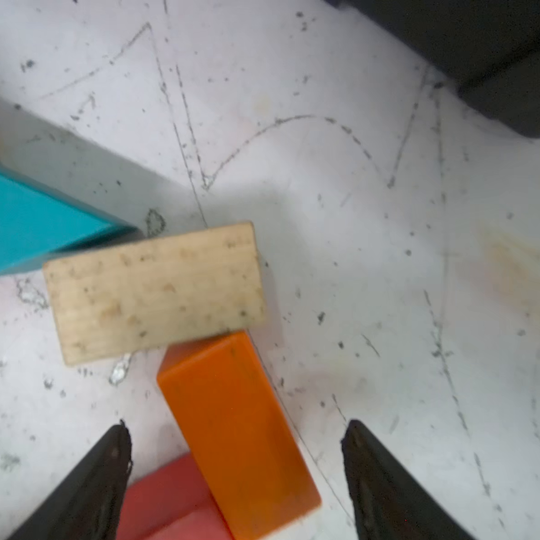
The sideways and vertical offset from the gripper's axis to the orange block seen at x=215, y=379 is 0.2in left and 0.8in up.
